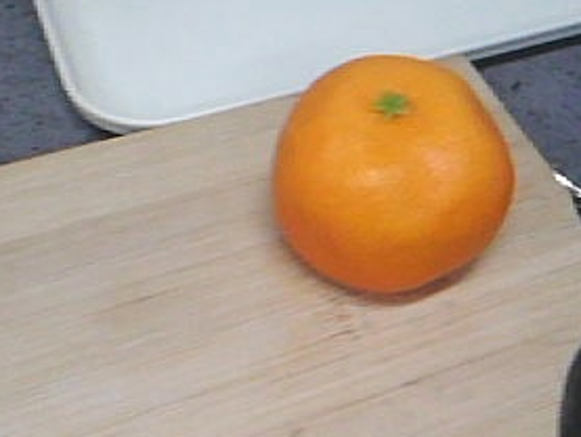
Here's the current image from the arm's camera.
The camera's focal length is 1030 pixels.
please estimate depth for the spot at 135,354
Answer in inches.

12.1 inches

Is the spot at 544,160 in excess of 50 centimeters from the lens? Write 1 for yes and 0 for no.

0

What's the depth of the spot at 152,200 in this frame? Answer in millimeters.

349 millimeters

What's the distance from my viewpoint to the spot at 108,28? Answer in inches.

16.9 inches

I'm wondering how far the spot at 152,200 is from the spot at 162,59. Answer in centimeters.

9.0 centimeters

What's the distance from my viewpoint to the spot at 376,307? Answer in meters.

0.324 meters

